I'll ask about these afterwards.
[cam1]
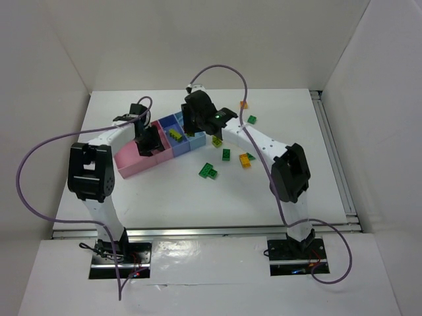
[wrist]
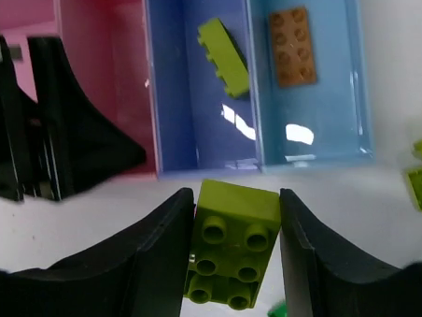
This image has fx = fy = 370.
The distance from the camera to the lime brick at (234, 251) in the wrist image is 13.2 cm.
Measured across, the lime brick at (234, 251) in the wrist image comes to 2.9 cm.
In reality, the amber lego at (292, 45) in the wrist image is 3.2 cm wide.
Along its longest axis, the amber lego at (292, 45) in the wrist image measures 6.5 cm.
